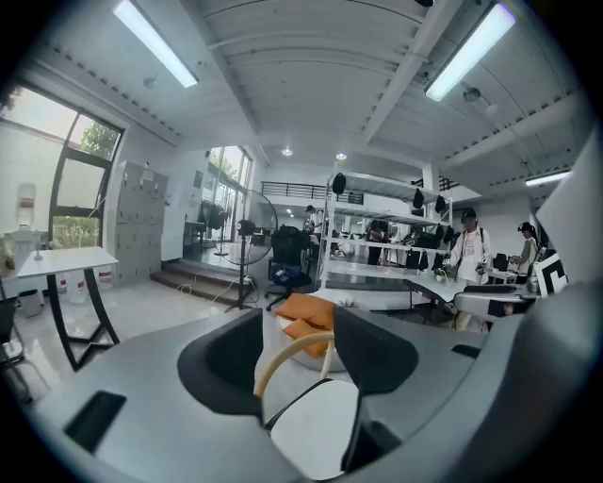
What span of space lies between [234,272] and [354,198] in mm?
7598

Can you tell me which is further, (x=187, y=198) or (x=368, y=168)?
(x=368, y=168)

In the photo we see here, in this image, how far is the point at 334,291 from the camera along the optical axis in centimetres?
171.1

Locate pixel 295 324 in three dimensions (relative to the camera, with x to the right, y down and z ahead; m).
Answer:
(-0.031, 0.745, 1.102)

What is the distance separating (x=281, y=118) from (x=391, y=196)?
7.847 ft

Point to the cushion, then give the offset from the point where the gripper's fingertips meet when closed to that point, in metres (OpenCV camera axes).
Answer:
(307, 309), offset (0.075, 0.651, 1.186)

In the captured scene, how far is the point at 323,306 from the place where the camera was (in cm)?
134.5

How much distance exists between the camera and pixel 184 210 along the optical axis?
2624 millimetres

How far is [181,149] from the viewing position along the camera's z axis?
239.1 cm

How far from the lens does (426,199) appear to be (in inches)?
78.00

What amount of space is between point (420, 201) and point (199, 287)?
3536 mm

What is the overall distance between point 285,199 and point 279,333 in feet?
21.700

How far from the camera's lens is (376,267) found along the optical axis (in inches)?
84.41

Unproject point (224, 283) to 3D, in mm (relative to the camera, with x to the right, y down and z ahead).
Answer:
(-1203, 753, 2113)

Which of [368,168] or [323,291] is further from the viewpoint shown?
[368,168]

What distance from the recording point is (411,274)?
1.798 metres

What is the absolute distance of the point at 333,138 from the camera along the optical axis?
2.237m

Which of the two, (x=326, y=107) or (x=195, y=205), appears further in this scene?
(x=195, y=205)
